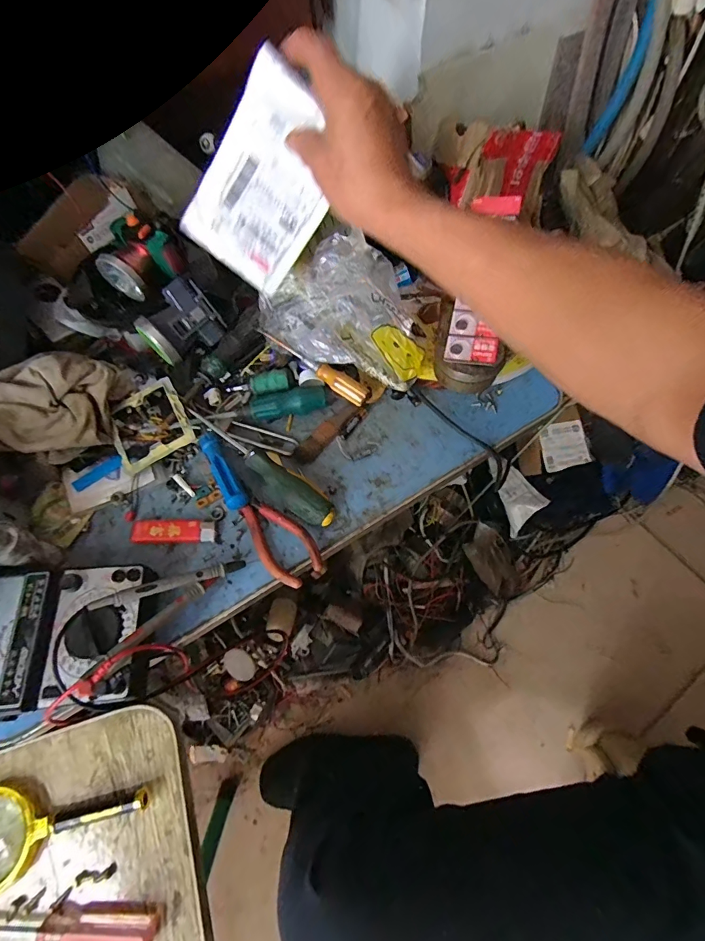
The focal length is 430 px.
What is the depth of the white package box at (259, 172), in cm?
40.8
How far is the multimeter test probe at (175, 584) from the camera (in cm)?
38.2
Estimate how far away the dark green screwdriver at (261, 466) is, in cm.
44.0
